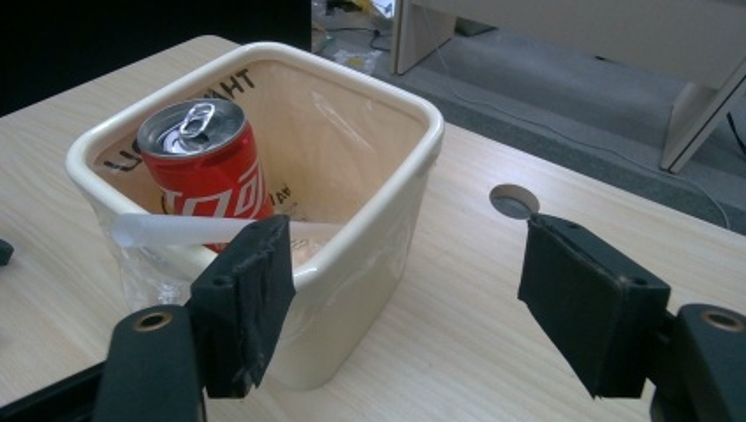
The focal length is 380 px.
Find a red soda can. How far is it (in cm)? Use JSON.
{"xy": [196, 138], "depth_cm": 19.3}
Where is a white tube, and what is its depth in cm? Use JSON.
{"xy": [138, 229], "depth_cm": 12.5}
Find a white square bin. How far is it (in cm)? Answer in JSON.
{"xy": [349, 134], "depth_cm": 28.2}
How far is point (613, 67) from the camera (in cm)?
194.2
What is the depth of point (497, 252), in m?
0.342
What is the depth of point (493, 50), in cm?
201.6
